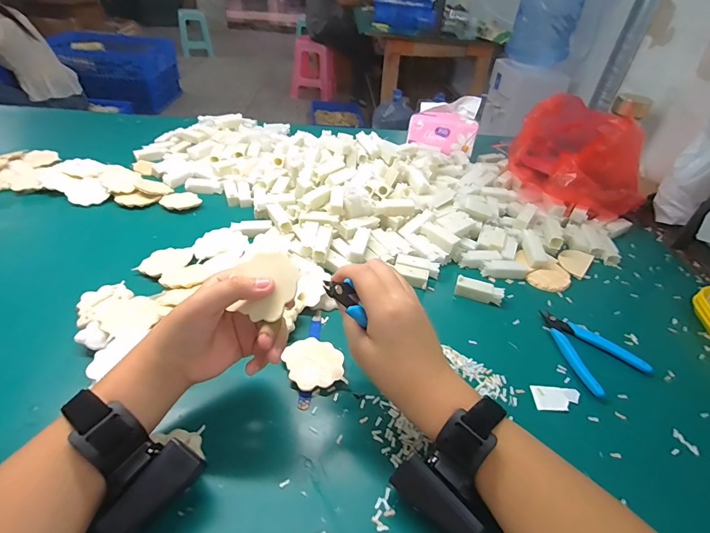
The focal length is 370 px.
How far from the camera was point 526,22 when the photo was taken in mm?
1459

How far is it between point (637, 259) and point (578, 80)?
1274mm

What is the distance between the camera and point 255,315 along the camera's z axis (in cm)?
30.0

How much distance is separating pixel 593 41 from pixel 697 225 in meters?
1.235

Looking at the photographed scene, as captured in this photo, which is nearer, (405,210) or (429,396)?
(429,396)

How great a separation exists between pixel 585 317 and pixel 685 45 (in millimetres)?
652

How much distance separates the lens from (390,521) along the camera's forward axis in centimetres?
29.3

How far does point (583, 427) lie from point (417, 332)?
0.693 feet

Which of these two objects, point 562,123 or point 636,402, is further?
point 562,123

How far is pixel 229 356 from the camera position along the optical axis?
13.08 inches

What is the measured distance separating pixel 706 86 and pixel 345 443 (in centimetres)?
88.1

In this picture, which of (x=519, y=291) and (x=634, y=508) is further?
(x=519, y=291)

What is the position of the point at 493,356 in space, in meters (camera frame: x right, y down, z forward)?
(0.158, 0.102, 0.424)

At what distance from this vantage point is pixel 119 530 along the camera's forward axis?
0.823 ft

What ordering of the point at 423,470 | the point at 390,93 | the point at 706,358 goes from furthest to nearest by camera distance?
the point at 390,93 > the point at 706,358 > the point at 423,470

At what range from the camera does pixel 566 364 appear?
42.1cm

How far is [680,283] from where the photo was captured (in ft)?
1.789

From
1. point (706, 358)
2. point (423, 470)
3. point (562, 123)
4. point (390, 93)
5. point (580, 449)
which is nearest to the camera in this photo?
point (423, 470)

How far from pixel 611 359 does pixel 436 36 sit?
7.067 feet

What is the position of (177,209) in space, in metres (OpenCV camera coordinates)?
(-0.290, -0.093, 0.608)

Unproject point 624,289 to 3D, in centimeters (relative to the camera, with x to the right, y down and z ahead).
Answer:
(38.2, 3.2, 53.0)

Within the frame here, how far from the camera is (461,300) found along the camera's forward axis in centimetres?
49.8

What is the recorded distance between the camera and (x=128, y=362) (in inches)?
11.50
